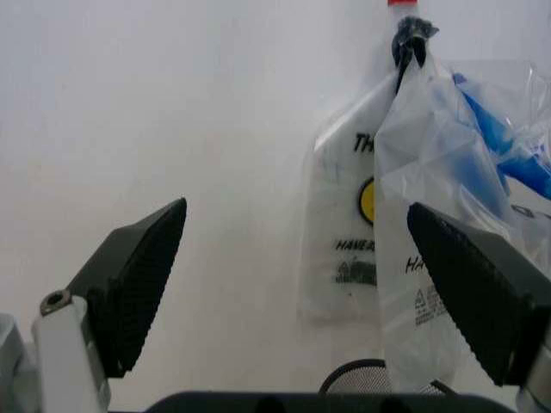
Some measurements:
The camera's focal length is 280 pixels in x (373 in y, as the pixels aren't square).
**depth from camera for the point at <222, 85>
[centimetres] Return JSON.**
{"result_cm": 47.5}

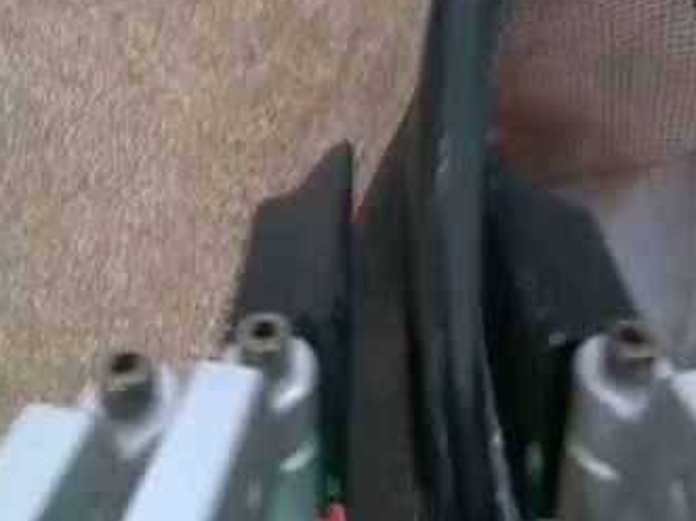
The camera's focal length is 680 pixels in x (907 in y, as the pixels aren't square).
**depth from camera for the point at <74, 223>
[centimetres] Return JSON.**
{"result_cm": 31.8}

